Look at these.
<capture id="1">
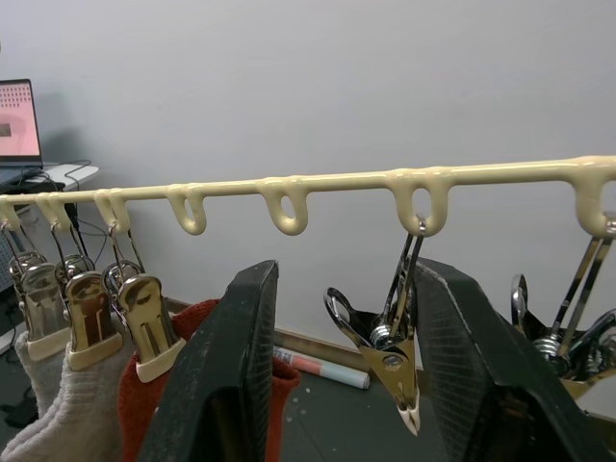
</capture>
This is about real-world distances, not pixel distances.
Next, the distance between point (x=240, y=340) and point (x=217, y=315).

0.4 inches

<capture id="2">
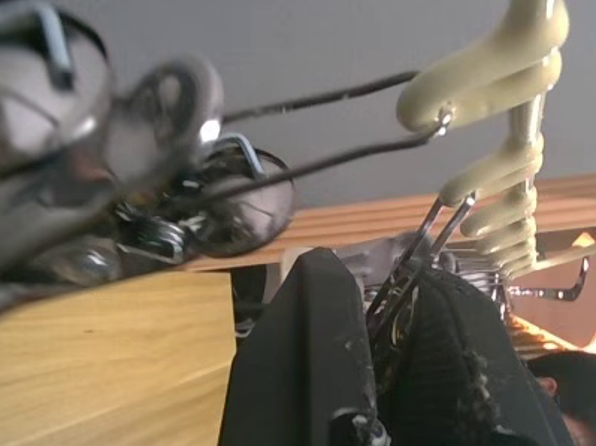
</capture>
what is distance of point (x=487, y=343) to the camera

2.9 inches

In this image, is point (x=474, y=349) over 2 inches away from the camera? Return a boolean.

true

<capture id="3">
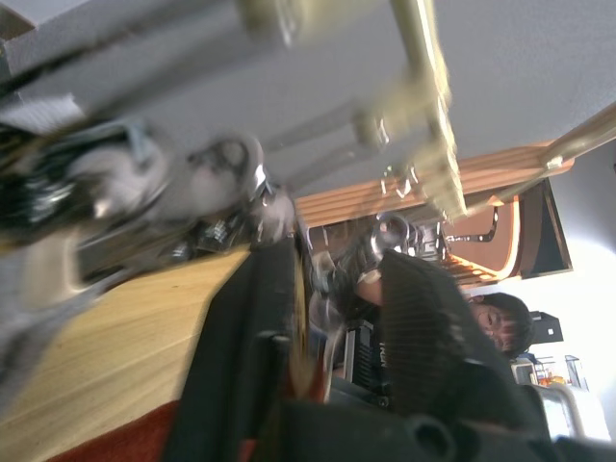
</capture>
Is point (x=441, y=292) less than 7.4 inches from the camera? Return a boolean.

true

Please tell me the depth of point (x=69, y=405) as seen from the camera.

9.9 inches

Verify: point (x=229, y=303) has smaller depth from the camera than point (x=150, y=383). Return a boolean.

true

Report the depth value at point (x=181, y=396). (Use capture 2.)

19.7 inches

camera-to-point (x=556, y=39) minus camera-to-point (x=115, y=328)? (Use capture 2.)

-13.3 inches

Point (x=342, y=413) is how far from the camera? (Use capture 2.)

2.4 inches

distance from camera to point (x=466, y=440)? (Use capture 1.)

2.7 inches

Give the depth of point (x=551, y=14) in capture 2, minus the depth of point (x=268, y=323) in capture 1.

1.2 inches

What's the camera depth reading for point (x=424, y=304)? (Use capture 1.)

3.6 inches

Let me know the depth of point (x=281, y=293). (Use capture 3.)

2.8 inches

